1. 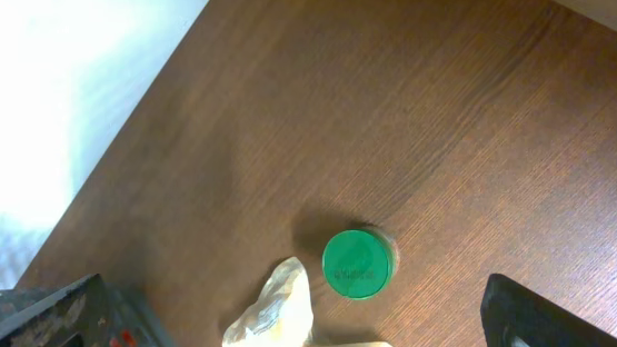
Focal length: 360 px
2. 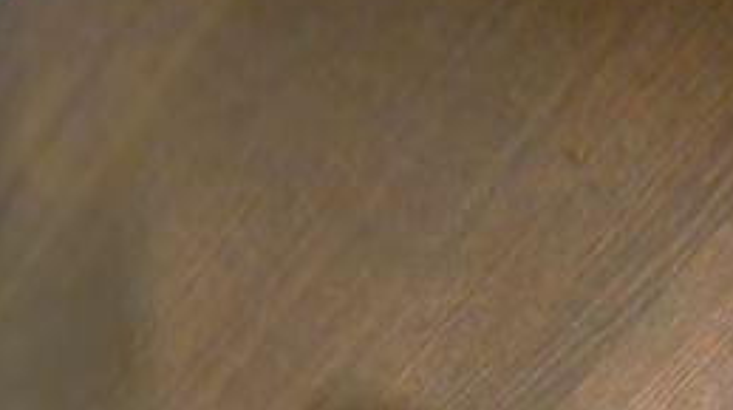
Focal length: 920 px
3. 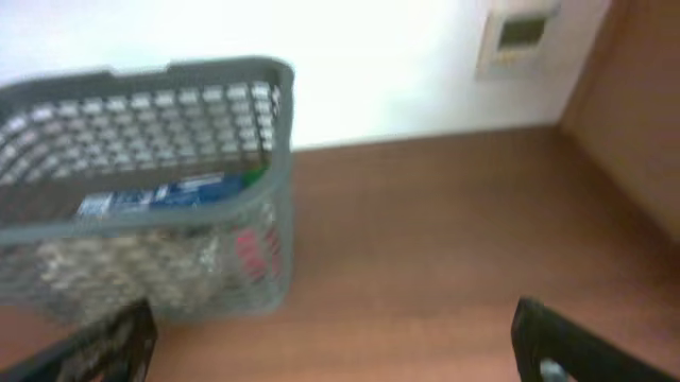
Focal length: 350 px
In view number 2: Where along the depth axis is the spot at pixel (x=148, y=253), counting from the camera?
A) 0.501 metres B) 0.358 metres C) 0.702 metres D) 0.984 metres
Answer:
A)
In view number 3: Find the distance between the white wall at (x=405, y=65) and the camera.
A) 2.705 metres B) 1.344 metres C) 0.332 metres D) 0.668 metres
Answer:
D)
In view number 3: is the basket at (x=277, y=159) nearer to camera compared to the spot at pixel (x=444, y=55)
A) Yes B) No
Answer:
A)
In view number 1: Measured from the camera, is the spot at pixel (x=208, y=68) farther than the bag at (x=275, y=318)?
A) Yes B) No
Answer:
A)
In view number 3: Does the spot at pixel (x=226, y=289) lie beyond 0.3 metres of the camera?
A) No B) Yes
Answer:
B)
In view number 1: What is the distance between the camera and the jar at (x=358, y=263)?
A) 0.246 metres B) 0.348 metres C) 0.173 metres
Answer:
B)
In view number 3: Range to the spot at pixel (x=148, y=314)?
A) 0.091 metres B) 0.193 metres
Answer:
A)
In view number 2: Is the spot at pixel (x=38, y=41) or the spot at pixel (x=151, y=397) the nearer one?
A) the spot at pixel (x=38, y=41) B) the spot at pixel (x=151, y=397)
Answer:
B)
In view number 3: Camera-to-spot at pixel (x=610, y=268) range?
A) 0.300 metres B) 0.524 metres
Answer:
B)
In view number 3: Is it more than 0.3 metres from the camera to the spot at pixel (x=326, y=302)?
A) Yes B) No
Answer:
A)
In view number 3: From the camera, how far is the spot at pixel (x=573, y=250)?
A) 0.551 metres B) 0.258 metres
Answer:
A)
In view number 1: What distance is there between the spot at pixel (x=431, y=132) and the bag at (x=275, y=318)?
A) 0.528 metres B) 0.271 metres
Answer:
B)
